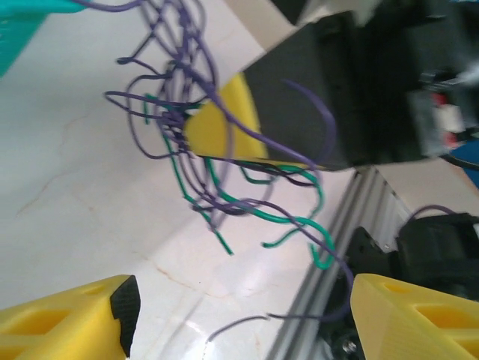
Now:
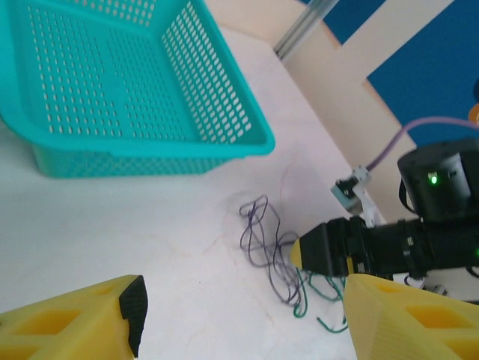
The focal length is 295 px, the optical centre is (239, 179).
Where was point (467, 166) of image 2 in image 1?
moved
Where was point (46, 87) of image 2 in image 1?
out of view
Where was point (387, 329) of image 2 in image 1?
on the gripper
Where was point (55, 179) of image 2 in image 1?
out of view
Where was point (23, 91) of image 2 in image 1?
out of view
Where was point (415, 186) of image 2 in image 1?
moved
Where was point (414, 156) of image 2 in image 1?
moved
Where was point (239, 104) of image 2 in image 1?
out of view
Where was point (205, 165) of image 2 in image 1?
out of view
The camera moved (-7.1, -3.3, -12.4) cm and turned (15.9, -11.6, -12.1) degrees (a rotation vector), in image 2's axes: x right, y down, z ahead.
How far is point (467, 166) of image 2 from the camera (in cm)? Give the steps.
Same point in image 1: it moved, so can't triangulate
Depth by eye ≈ 24.8 cm
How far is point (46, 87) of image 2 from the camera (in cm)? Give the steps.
Same point in image 1: out of view, so can't triangulate
Depth by eye ≈ 32.7 cm
